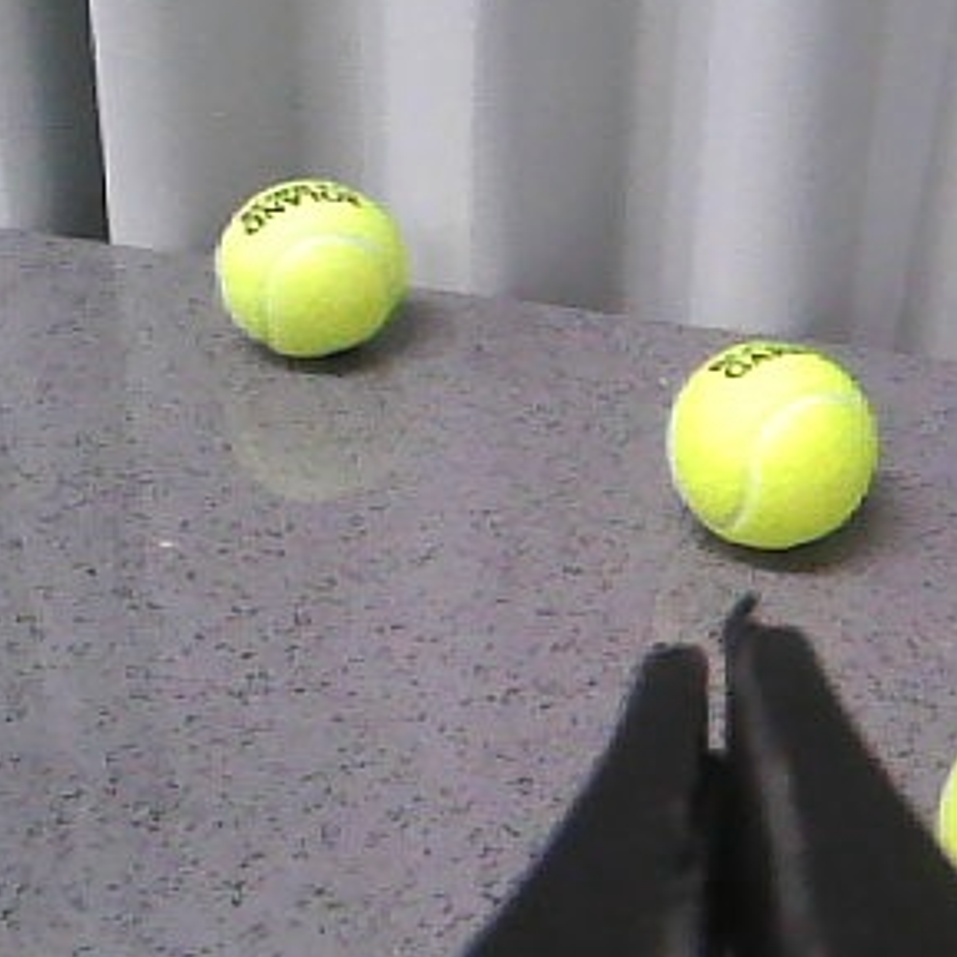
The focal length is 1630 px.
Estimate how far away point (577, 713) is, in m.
0.456
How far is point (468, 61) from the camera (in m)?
0.639
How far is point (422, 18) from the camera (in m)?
0.647
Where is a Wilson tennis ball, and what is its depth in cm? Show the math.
Pixel: (306, 259)
Edges: (216, 268), (405, 268)
Apparent span = 405 - 216 = 189 px
Actual span ≈ 6.8 cm
Depth = focal length · actual span / apparent span = 1630 · 6.8 / 189 = 58.6 cm
